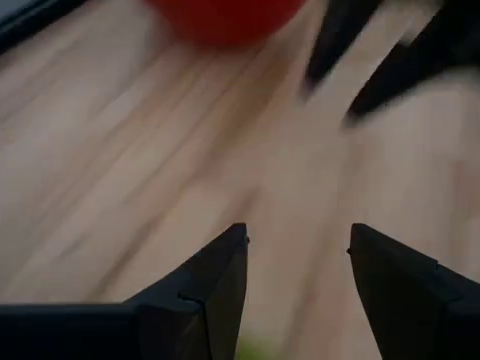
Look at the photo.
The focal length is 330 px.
### What distance lies between the red bowl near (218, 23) and the tips of the gripper? Answer in centimetres.
29 cm.

